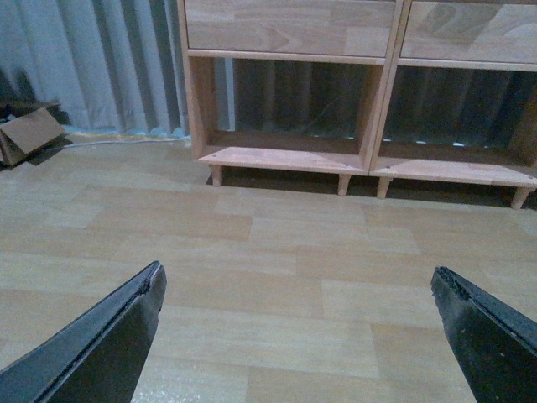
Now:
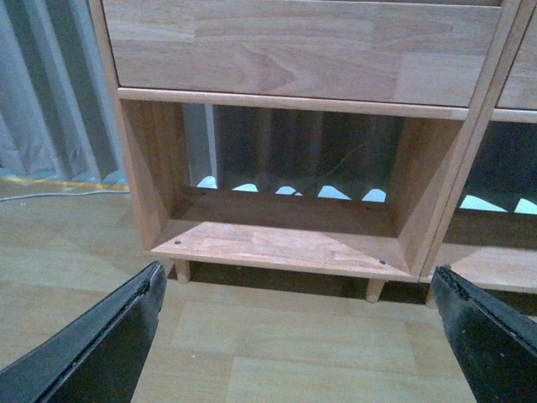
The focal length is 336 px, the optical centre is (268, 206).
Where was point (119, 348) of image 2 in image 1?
on the gripper
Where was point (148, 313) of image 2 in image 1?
on the gripper
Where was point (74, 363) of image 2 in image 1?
on the gripper
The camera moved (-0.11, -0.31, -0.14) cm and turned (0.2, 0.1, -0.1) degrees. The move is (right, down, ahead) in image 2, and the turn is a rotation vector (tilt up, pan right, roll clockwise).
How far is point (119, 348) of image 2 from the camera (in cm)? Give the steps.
Match in image 1: it moves with the camera, so can't triangulate
Depth ~ 7.7 cm
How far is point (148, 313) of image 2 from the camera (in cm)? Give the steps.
Match in image 1: it moves with the camera, so can't triangulate
Depth ~ 8.9 cm
